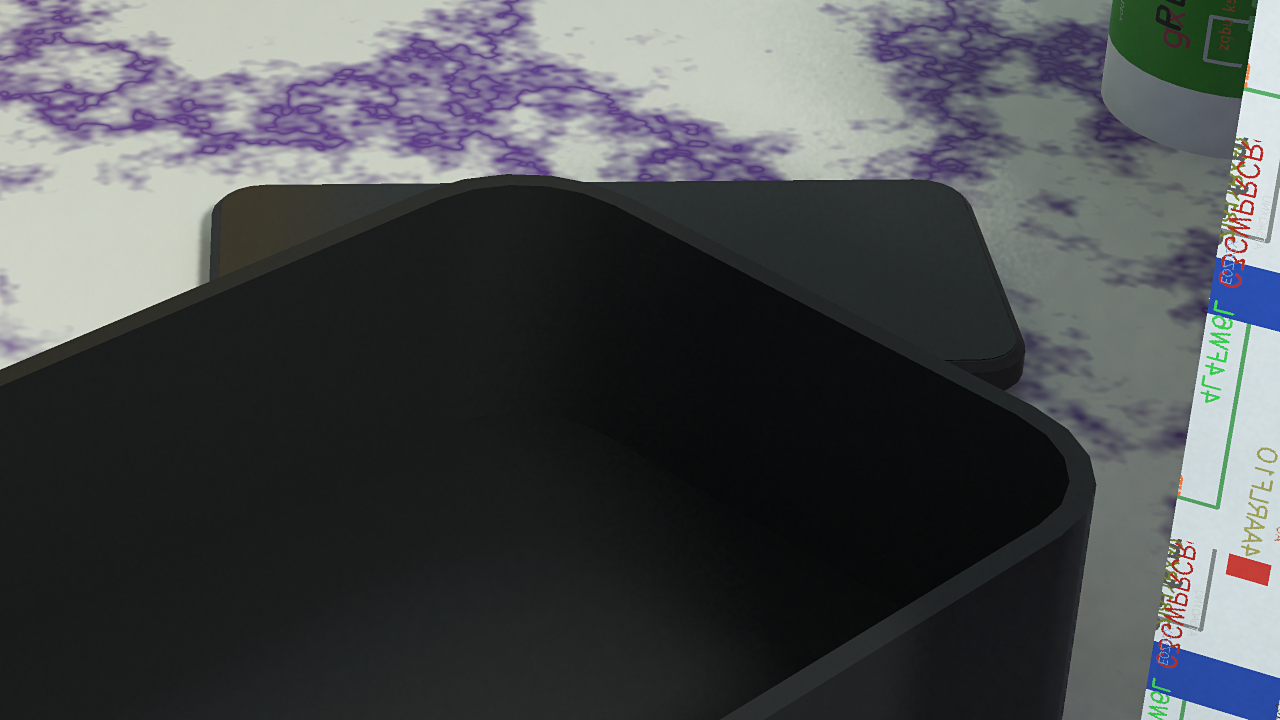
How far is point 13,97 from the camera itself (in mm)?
681

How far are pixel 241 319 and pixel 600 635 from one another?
0.08 meters

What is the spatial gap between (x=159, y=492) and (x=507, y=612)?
62 millimetres

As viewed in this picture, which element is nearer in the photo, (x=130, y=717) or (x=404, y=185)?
(x=130, y=717)

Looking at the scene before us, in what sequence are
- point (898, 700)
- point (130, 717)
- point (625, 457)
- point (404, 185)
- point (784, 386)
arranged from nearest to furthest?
point (898, 700)
point (130, 717)
point (784, 386)
point (625, 457)
point (404, 185)

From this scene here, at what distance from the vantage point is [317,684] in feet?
1.66

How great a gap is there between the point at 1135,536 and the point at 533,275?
0.386 feet

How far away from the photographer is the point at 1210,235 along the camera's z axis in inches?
25.67

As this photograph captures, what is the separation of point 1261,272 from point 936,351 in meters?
0.25

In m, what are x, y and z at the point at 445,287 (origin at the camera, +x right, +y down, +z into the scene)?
(-0.035, -0.013, 0.555)

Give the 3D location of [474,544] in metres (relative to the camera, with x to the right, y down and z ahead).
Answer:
(-0.029, 0.032, 0.540)

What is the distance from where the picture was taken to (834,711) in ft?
1.44

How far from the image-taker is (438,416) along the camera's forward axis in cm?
56.9

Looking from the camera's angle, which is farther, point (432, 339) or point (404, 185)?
point (404, 185)

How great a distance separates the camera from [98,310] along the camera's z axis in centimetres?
60.6

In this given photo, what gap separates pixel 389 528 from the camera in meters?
0.54

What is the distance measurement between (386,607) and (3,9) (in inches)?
9.97

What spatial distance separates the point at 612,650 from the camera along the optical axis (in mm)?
516

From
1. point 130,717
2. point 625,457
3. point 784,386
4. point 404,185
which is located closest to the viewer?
point 130,717

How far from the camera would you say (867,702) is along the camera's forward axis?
443mm

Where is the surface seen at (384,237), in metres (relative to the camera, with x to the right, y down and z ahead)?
(-0.044, -0.021, 0.539)

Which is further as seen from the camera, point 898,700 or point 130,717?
point 130,717
